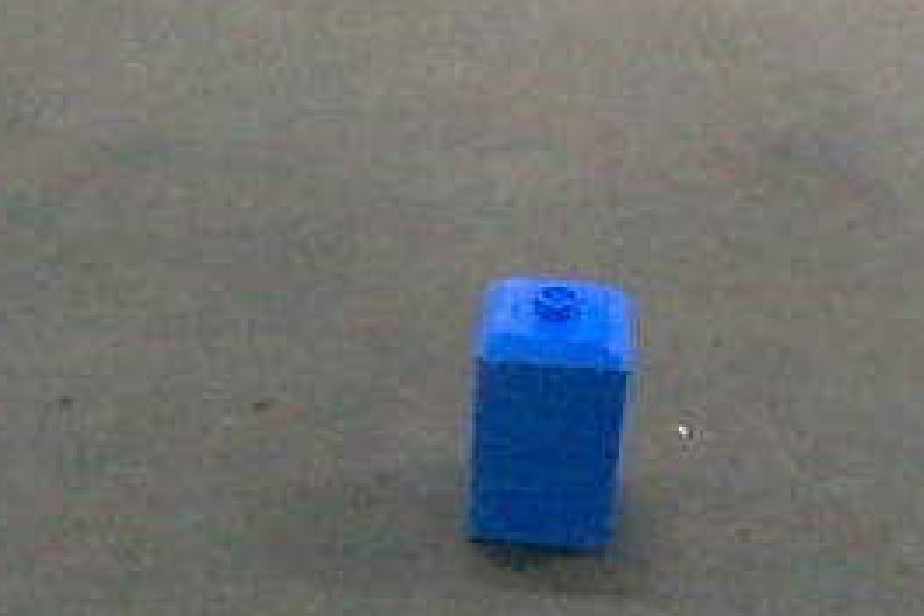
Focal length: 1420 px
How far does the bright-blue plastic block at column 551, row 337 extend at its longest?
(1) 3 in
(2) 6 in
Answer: (1) 3 in
